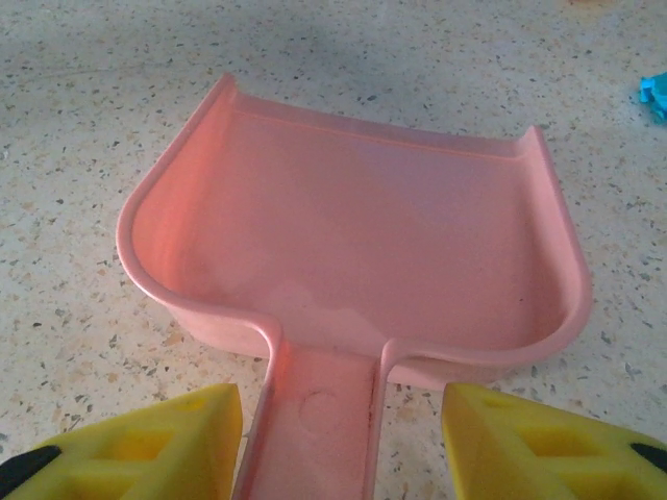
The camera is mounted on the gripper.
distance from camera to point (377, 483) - 0.109 m
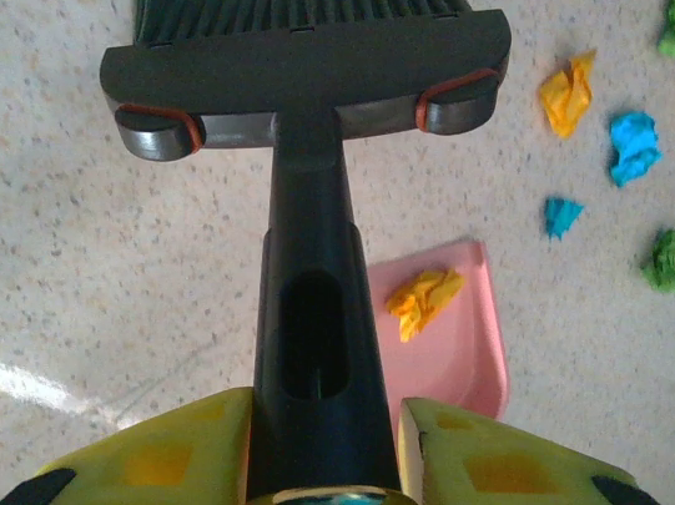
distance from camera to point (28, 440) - 0.237 m
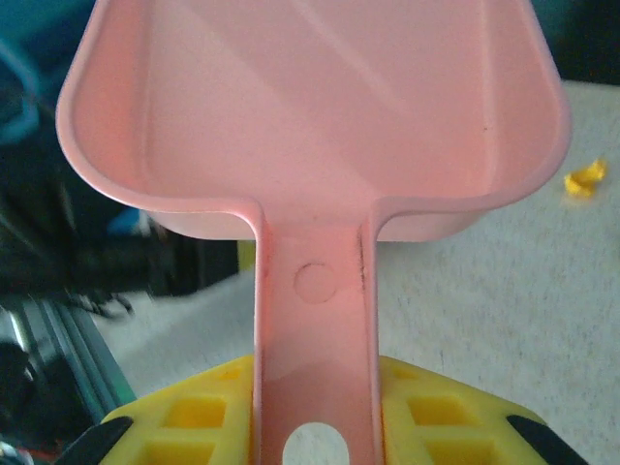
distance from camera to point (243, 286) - 0.503 m
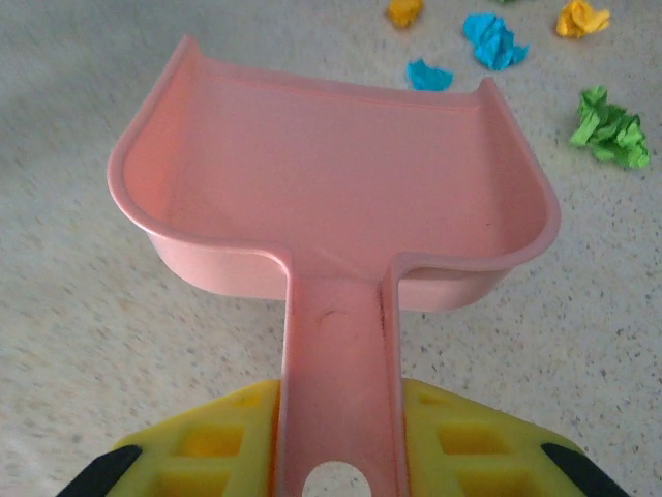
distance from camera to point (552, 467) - 0.060 m
